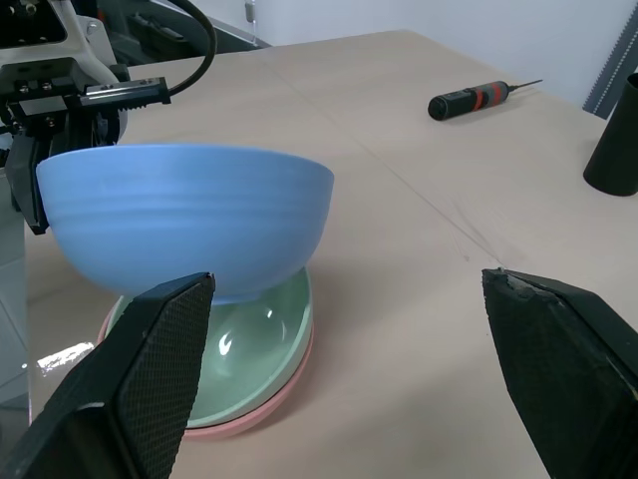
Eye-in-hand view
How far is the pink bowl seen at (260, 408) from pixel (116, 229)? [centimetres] About 12.4 cm apart.
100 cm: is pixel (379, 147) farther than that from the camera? no
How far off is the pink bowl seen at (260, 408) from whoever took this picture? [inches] Close to 8.5 in.
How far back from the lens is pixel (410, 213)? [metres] Depth: 0.434 m.
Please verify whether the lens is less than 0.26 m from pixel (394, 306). no
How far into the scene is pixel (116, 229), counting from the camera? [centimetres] Around 15.5 cm.
